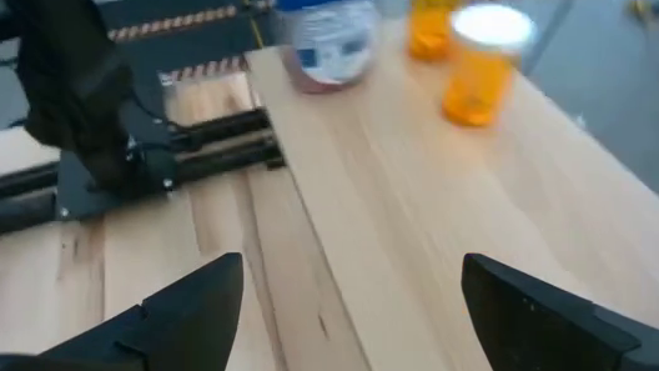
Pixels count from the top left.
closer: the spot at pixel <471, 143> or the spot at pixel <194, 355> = the spot at pixel <194, 355>
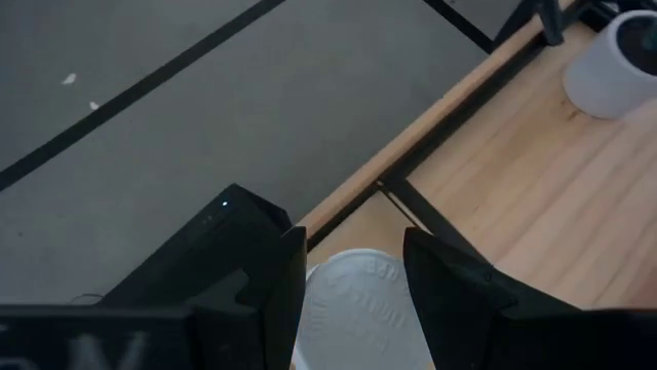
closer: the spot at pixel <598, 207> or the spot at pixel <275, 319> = the spot at pixel <275, 319>
